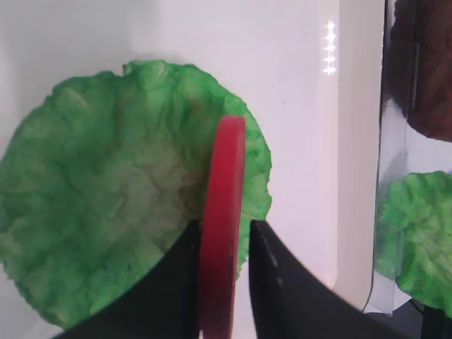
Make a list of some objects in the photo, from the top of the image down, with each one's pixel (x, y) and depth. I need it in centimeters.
brown patty: [431, 116]; 19.8 cm
clear plastic container: [404, 151]; 27.6 cm
green lettuce leaf: [102, 178]; 13.4 cm
green lettuce leaf: [414, 228]; 26.7 cm

